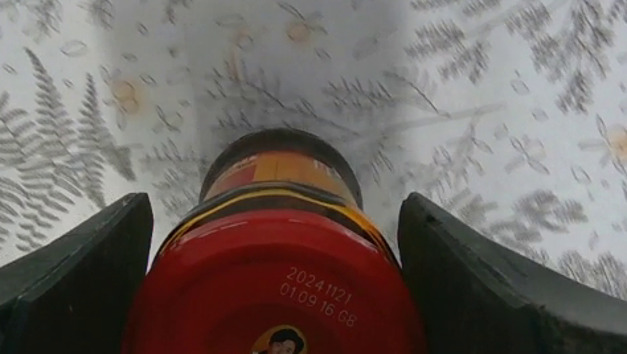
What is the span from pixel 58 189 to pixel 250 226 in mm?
169

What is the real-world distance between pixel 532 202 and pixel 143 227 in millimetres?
186

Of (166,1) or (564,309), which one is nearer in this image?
(564,309)

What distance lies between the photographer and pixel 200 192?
250mm

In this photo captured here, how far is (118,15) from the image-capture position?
23.0 centimetres

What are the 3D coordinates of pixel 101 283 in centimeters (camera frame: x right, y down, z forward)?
(-4.0, 2.0, 10.7)

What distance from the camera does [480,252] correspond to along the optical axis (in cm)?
10.4

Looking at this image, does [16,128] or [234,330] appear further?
[16,128]

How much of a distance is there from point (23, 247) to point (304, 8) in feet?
0.536

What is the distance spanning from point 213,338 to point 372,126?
15.1cm

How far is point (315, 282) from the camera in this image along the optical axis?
0.114 m

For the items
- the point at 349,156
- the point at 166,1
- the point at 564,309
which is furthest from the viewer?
the point at 349,156

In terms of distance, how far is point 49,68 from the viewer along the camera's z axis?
0.764ft

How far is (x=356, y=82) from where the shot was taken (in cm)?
24.4

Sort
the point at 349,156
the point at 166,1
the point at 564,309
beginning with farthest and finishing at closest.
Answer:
1. the point at 349,156
2. the point at 166,1
3. the point at 564,309

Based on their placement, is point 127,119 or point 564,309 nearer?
point 564,309

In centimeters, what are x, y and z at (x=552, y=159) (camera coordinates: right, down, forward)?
(10.5, -0.8, 25.8)

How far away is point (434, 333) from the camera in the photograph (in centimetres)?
11.7

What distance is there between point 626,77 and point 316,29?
135mm

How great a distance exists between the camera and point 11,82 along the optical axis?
0.764 feet

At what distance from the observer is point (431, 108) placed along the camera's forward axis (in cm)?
24.9

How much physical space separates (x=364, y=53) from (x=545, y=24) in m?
0.078

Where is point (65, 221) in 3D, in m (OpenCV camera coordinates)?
(-0.110, 0.020, 0.249)
